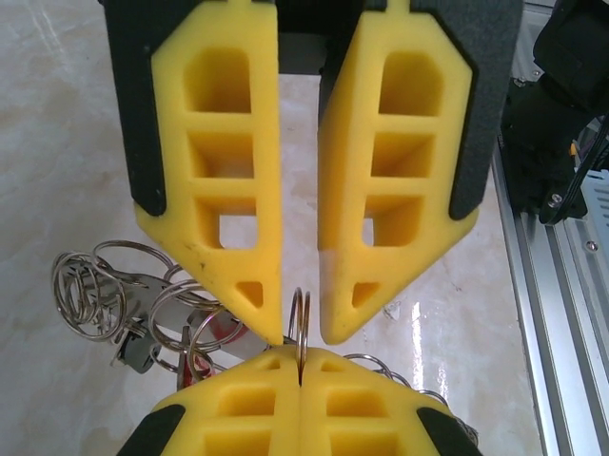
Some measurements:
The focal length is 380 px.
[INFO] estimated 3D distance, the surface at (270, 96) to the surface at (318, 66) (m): 0.058
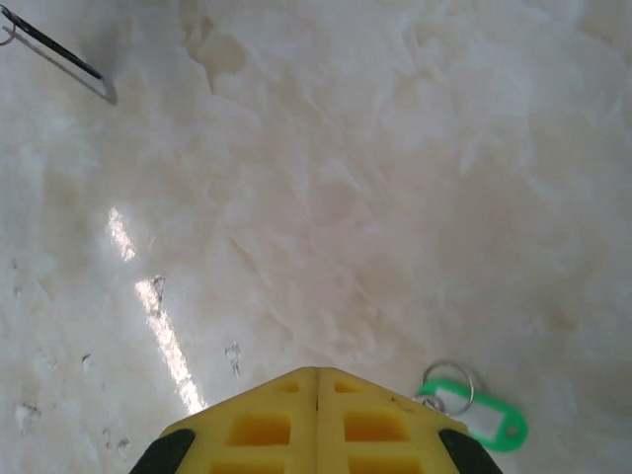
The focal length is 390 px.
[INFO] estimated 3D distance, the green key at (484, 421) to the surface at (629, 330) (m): 0.076
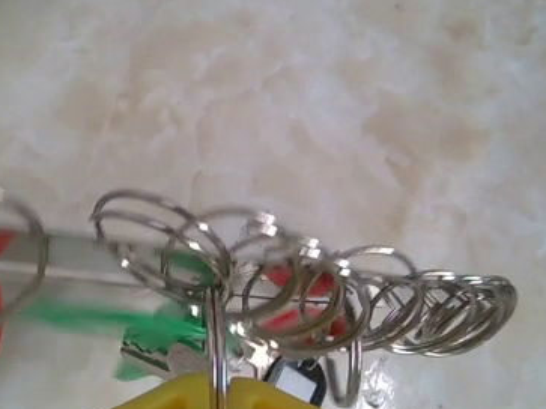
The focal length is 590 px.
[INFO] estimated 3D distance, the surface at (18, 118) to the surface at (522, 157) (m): 0.235
